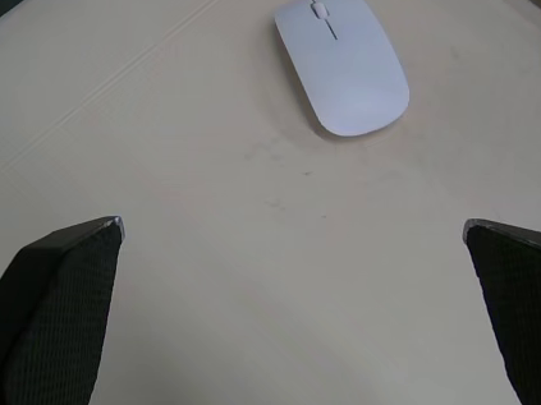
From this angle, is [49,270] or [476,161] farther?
[476,161]

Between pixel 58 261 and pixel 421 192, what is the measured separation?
0.217 m

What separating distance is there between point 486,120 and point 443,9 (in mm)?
84

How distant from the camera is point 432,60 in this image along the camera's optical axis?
0.295m

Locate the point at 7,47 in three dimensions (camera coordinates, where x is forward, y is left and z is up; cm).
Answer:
(36.0, 19.6, 11.5)

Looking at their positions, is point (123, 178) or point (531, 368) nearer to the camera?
point (531, 368)

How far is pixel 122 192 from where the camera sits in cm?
29.0

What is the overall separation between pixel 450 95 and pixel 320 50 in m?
0.078

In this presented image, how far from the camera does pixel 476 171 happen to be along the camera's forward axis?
26.1 cm

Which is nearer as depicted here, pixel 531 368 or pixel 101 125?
pixel 531 368

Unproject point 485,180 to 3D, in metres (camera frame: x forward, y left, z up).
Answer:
(0.258, -0.108, 0.011)

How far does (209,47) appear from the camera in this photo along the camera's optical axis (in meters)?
0.325

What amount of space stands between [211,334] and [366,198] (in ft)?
0.340

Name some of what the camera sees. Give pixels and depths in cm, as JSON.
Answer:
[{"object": "mouse", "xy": [343, 60], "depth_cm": 29.2}]

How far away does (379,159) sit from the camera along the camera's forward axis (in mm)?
273

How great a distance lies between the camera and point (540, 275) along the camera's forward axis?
3.11 inches

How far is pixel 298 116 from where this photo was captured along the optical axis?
11.52 inches

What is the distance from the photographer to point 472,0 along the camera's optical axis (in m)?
0.308
